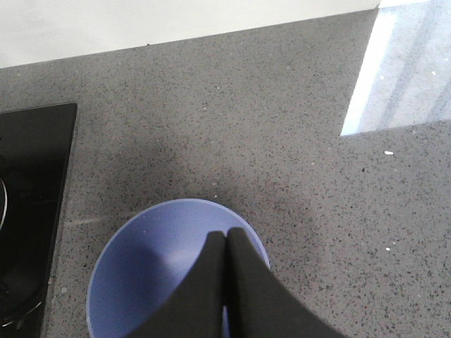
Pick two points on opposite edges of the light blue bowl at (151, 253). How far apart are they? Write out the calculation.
Real size ≈ 13.9 cm
Edge pixels: (87, 296), (243, 220)
Apparent size = √((243 − 87)² + (296 − 220)²) = 174 px
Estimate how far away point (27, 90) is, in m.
0.52
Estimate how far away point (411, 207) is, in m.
0.36
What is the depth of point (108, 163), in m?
0.43
